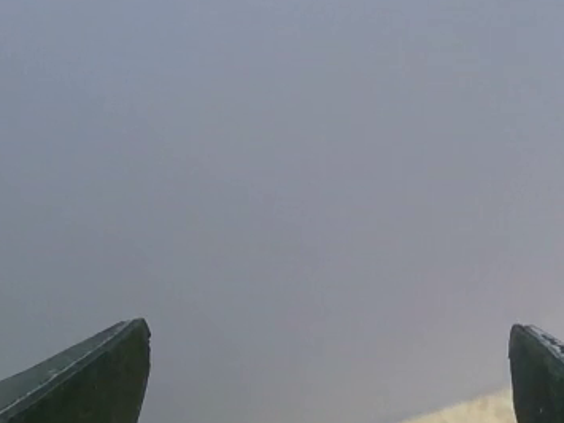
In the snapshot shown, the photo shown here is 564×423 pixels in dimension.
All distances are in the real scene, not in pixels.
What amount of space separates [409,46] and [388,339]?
11.89 inches

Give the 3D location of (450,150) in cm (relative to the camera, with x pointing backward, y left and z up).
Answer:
(-53.3, -14.8, 5.4)

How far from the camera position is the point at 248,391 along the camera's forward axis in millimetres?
640

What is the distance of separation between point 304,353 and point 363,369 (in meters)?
0.07

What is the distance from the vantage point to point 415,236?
1.881 ft

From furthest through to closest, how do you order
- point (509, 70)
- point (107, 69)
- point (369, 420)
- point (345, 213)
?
point (369, 420), point (345, 213), point (509, 70), point (107, 69)

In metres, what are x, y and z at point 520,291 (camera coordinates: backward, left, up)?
(-0.627, -0.251, -0.085)

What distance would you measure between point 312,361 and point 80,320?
225mm

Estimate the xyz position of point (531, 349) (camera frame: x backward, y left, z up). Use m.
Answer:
(-0.124, -0.052, -0.029)

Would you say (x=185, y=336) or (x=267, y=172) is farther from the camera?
(x=185, y=336)

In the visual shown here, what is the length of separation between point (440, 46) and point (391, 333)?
11.56 inches

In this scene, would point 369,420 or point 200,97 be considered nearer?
point 200,97

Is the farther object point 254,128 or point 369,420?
point 369,420

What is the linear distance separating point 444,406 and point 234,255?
32.7 centimetres

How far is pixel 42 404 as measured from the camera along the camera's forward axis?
0.334 feet

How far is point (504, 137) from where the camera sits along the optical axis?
53.4 cm

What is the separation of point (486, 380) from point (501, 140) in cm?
30.3

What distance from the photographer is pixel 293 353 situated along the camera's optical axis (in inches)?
24.52

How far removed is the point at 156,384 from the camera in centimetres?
61.9

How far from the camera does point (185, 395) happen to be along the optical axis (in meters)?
0.63

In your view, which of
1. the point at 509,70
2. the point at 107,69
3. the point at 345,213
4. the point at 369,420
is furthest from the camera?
the point at 369,420

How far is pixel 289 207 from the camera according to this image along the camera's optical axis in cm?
54.0

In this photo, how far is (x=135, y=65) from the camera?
0.47 m
